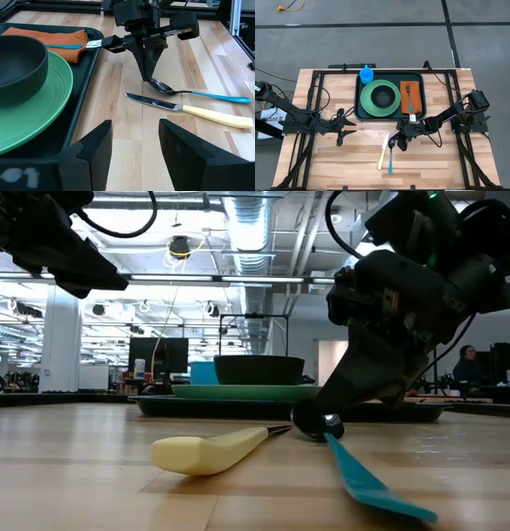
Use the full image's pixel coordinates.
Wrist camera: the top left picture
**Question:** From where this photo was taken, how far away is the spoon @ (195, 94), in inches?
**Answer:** 13.5 in.

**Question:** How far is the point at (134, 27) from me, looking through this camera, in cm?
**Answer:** 31.7 cm.

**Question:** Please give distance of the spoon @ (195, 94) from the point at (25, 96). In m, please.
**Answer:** 0.299 m.

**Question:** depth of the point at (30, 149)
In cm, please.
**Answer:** 23.9 cm.

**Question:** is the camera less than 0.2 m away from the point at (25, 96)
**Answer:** Nope.

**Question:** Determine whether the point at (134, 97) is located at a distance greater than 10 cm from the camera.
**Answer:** Yep.

